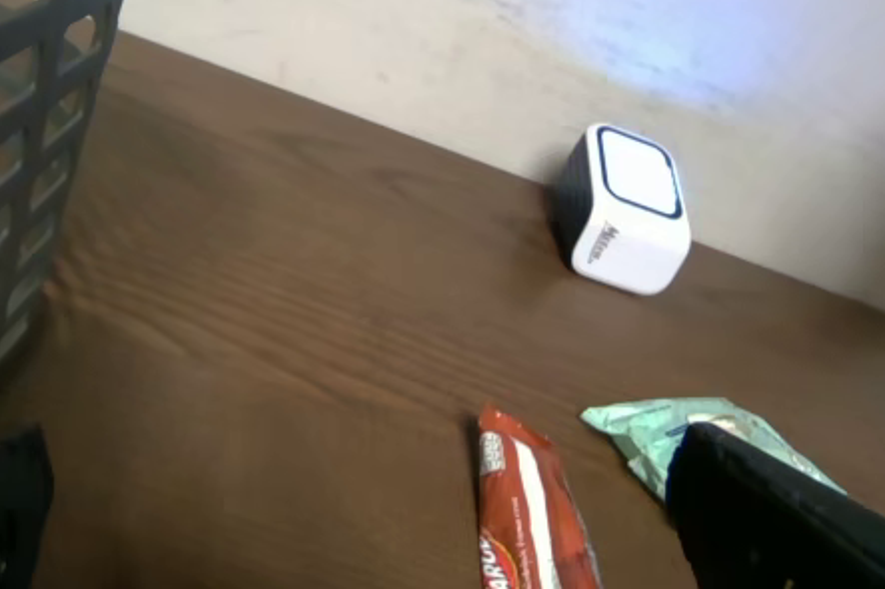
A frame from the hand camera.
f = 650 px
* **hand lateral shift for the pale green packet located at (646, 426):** Right: 16.1 centimetres
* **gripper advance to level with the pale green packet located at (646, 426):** 20.4 centimetres
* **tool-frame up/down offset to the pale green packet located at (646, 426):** Down: 18.4 centimetres
